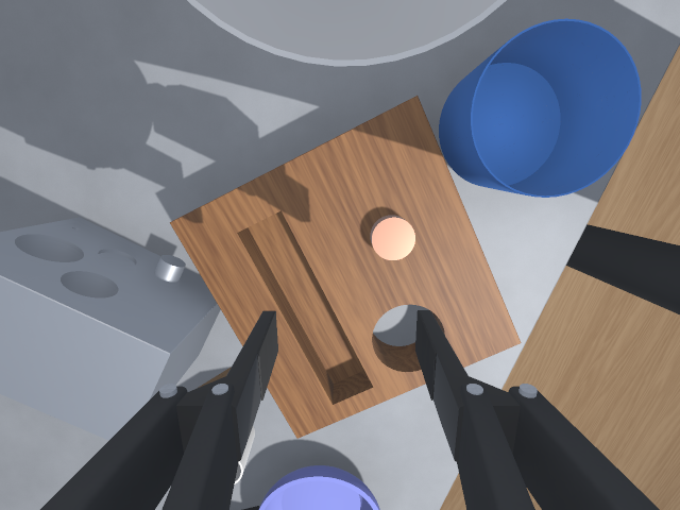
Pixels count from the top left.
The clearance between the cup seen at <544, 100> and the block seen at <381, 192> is 1cm.
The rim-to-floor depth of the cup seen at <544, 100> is 8cm.
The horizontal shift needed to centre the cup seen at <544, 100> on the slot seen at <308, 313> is 20cm.
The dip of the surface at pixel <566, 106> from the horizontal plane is 88°.
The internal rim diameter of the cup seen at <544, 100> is 9cm.
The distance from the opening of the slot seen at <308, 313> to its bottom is 3cm.
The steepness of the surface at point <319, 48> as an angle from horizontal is 51°.
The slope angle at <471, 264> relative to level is 0°.
